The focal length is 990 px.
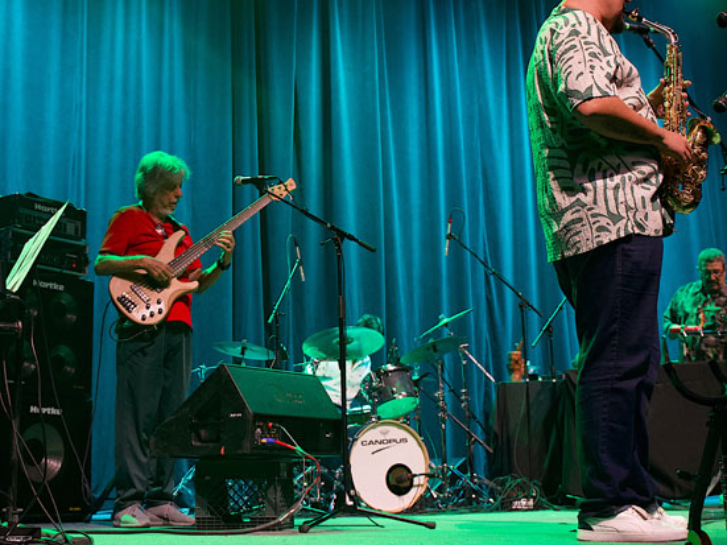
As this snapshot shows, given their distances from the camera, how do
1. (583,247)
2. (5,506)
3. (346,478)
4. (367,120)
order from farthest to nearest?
1. (367,120)
2. (346,478)
3. (5,506)
4. (583,247)

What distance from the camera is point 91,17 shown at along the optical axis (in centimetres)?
652

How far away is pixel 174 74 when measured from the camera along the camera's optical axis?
22.0 ft

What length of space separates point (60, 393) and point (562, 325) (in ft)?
15.2

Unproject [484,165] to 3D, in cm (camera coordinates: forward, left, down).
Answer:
(809, -97, -87)

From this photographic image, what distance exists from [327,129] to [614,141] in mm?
4553

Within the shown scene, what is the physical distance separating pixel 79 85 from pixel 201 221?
1.21 m

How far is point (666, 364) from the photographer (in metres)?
5.69

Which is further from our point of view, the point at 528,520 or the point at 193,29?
the point at 193,29

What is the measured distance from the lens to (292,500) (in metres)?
4.42

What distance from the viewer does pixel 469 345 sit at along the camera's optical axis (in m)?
7.46

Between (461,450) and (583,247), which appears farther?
(461,450)

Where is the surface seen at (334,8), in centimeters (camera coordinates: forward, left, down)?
(749, 22, -202)

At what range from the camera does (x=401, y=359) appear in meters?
6.41

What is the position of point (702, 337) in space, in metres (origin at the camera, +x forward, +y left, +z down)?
(6.51, -2.12, 0.40)

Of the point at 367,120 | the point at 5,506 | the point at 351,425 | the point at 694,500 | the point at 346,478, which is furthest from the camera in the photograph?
the point at 367,120

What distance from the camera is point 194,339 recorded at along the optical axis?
6.55 m

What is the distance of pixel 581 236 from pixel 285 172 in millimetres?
4296

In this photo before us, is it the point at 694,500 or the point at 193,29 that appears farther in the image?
the point at 193,29

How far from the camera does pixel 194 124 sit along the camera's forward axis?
6.77m

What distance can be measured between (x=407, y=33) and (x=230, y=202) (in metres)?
2.22

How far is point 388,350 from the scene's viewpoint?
7.24 m

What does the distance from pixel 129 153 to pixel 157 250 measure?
2133mm
